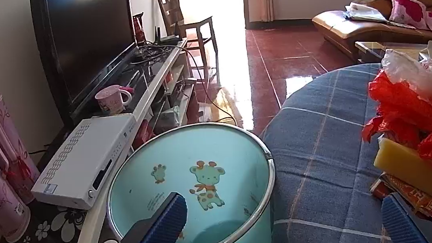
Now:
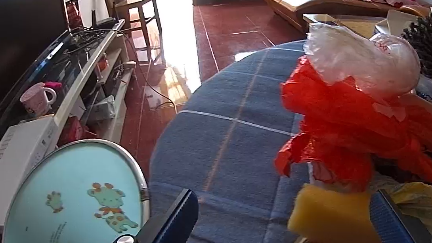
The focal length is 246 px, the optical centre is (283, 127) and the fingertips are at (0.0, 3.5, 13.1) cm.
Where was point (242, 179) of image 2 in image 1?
[337, 148]
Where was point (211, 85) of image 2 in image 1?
[303, 92]
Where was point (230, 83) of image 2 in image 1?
[317, 91]
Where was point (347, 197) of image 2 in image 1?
[407, 148]
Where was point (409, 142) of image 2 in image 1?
out of view
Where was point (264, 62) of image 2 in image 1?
[338, 78]
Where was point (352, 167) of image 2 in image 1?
[408, 133]
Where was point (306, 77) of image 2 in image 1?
[382, 79]
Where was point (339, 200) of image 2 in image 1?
[402, 147]
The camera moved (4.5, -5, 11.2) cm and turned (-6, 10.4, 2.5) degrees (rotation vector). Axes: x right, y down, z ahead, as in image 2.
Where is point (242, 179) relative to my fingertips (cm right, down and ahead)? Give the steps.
Same point in image 1: (337, 148)
Lens distortion: small
With the camera's turn undone = (337, 148) rotated by (6, -10.4, -2.5) degrees = (292, 121)
Shift in y = 121 - 179 = -58 px
Pixels from centre = 121 - 127 = -6 px
Depth = (focal length × move down - pixels from centre × move ahead) / shift = (246 × (-5) - (-6) × 11.2) / (-58) = (-1230 - (-67.2)) / (-58) = -1162.8 / (-58) = 20.0 cm
Right of the camera ≈ -3.4 cm
Down from the camera ≈ 4.4 cm
From the fingertips = (right, down, depth) - fingertips = (-3.4, 4.4, 20.0) - (0.0, 3.5, 13.1) = (-3.4, 0.9, 6.9) cm
Between the fingers? no
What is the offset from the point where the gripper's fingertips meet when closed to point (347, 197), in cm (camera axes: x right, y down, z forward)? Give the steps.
Same point in image 1: (407, 148)
Lens distortion: significant, but it mostly cancels in the depth
With the camera's turn undone = (407, 148) rotated by (6, -10.4, -2.5) degrees = (355, 117)
Shift in y = 117 - 197 = -80 px
Pixels from centre = 117 - 127 = -10 px
Depth = (focal length × move down - pixels from centre × move ahead) / shift = (246 × (-5) - (-10) × 11.2) / (-80) = (-1230 - (-112)) / (-80) = -1118 / (-80) = 14.0 cm
Right of the camera ≈ 3.8 cm
Down from the camera ≈ 4.2 cm
From the fingertips = (right, down, depth) - fingertips = (3.8, 4.2, 14.0) - (0.0, 3.5, 13.1) = (3.8, 0.7, 0.9) cm
Between the fingers? maybe
